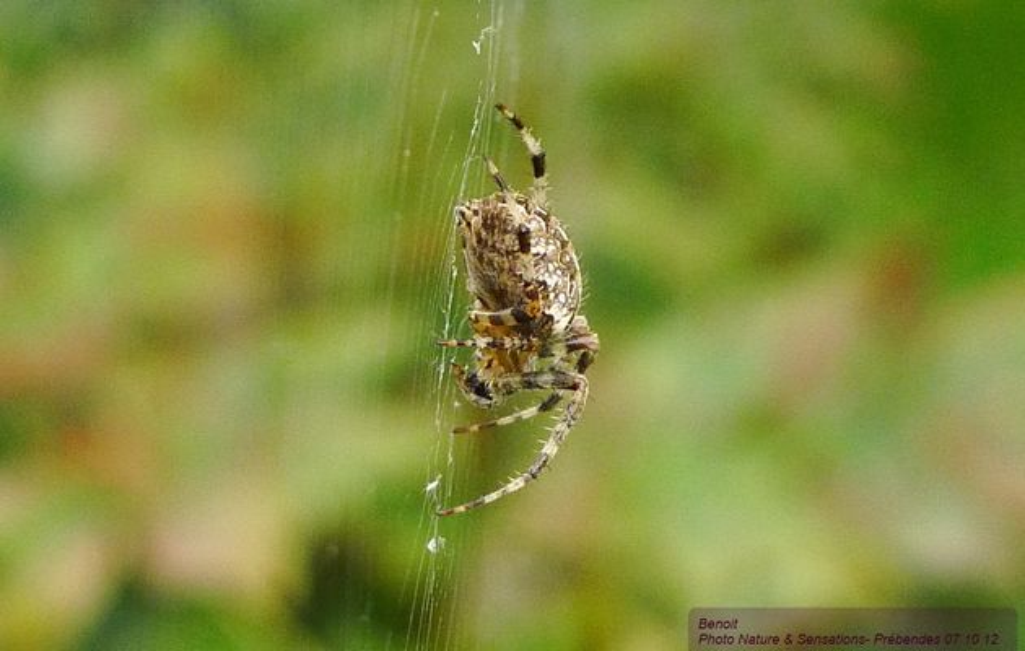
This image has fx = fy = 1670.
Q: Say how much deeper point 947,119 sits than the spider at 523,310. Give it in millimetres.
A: 40 millimeters
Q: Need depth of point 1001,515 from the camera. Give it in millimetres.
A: 154 millimeters
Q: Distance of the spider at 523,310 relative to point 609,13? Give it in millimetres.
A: 56 millimeters
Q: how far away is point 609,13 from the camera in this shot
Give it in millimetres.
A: 177 millimeters
